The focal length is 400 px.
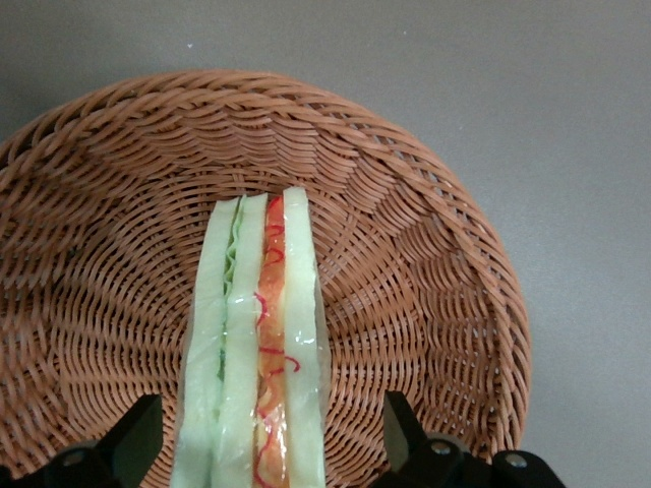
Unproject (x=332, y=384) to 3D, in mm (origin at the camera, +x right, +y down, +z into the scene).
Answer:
(2, 78, 226)

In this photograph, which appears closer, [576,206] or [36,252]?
[36,252]

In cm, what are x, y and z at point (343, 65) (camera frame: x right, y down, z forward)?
(0.8, -10.1, 21.5)

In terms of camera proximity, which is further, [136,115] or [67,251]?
[67,251]

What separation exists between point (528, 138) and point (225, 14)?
18.1 cm

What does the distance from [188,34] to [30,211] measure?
0.12 m

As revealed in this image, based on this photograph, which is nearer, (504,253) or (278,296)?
(278,296)

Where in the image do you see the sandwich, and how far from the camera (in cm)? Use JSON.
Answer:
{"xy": [260, 336], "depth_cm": 14.5}

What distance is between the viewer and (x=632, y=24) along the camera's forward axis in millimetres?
218

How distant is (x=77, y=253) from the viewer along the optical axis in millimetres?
212

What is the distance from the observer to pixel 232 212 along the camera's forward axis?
0.18m

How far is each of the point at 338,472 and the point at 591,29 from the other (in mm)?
294

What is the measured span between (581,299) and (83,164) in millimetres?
284

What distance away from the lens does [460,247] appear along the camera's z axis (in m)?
0.18

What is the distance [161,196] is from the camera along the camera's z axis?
20.7 cm

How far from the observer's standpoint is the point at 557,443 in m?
0.26

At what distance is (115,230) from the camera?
210 mm

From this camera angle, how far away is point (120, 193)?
0.20 meters
